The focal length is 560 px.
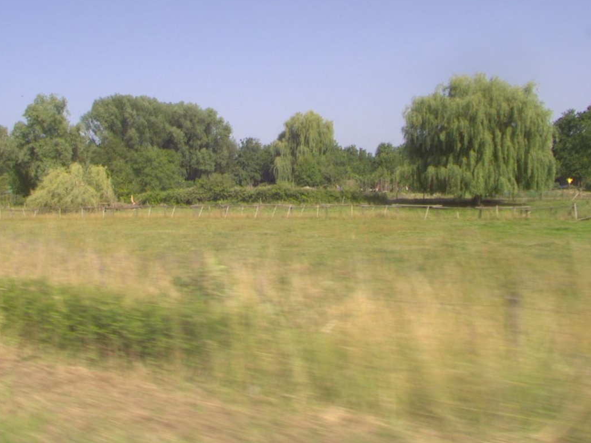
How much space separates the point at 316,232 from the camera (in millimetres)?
35915

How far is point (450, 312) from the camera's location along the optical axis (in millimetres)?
12635

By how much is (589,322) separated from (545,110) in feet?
162

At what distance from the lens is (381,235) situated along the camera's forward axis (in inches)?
1329

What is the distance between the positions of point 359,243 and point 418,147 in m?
35.7

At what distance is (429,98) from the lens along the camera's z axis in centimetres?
6001

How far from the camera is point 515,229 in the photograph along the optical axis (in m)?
39.2

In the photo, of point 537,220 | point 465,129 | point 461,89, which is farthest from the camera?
point 461,89

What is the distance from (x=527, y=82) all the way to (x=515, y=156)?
27.6 feet

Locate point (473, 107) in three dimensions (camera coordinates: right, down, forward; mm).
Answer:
(17097, -10718, 56271)

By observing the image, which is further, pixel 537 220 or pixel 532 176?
pixel 532 176

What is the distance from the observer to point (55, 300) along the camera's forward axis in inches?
227

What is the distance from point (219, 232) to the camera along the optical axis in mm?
37044

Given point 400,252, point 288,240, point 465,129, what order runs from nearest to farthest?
point 400,252, point 288,240, point 465,129

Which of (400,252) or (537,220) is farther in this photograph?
(537,220)

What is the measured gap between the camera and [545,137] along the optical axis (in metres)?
57.4

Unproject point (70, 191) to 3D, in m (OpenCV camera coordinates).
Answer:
(-28.17, -3.63, 67.56)

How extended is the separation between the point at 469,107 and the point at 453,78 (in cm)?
752

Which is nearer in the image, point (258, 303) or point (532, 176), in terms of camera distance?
point (258, 303)

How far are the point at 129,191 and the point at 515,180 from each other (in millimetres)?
49282

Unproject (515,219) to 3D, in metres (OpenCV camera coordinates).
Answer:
(17.02, -0.17, 45.93)

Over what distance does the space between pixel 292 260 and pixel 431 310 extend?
10660 millimetres

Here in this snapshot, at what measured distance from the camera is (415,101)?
202 ft
